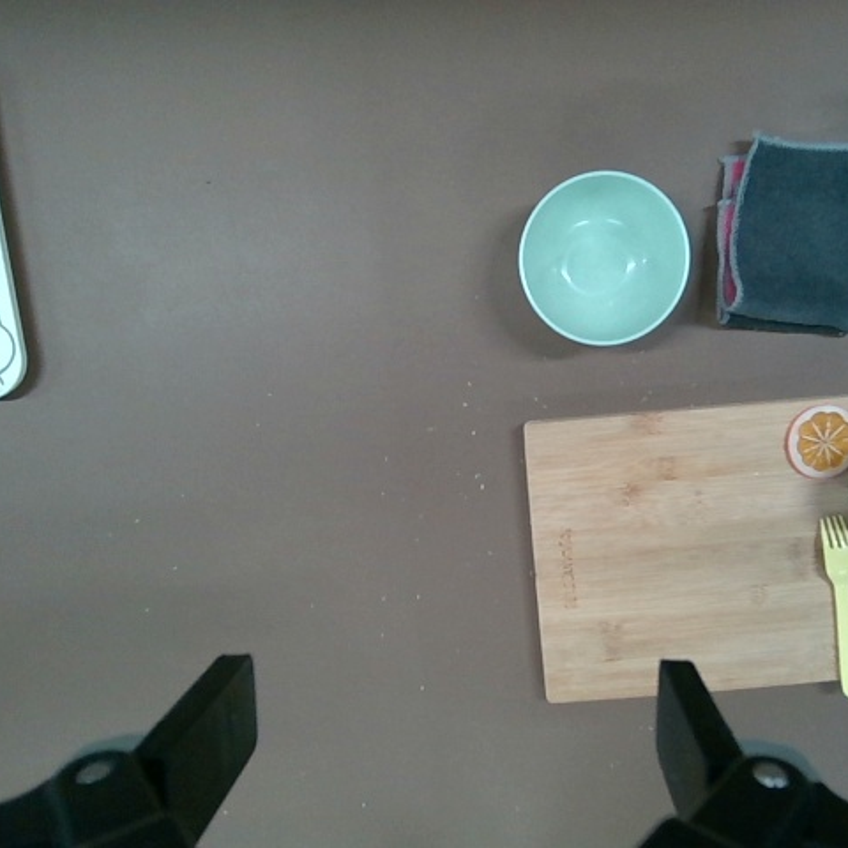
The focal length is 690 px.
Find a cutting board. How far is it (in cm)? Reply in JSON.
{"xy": [677, 546], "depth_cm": 54.6}
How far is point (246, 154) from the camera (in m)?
0.518
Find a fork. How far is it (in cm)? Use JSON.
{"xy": [840, 548], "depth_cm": 53.5}
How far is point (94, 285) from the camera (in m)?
0.533
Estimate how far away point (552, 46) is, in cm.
50.4
